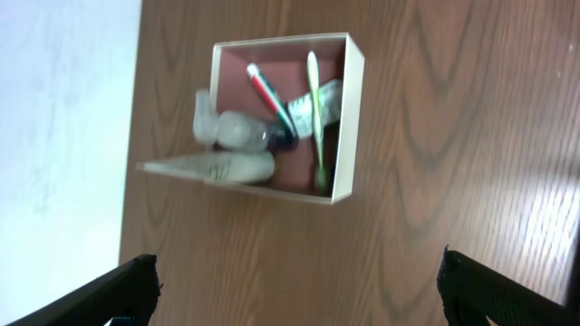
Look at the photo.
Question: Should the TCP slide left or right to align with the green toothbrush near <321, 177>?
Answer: right

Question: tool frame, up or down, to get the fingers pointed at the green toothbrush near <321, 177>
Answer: down

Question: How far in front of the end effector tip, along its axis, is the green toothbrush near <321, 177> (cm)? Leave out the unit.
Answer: 29.4

